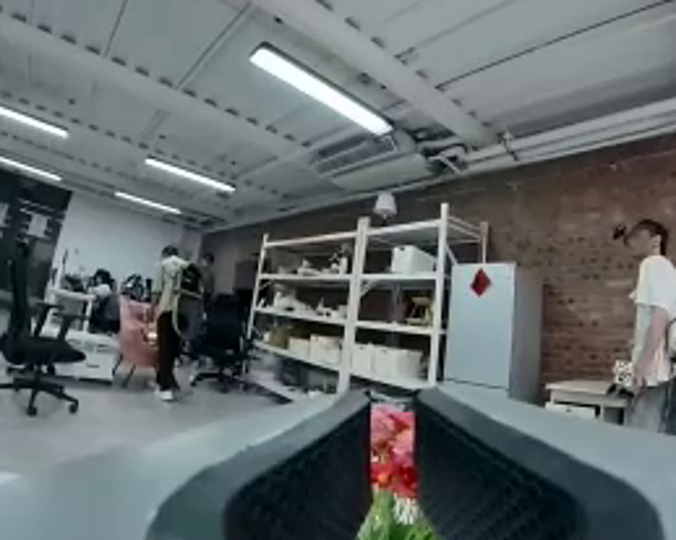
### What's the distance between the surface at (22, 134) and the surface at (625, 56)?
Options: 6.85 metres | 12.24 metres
6.85 metres

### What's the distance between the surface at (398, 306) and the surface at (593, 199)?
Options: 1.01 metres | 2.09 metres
2.09 metres

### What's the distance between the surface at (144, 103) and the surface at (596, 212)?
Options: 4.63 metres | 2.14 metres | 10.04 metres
4.63 metres

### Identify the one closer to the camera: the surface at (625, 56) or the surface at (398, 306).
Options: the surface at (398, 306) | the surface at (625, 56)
the surface at (625, 56)

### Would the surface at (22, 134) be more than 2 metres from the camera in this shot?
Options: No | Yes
Yes

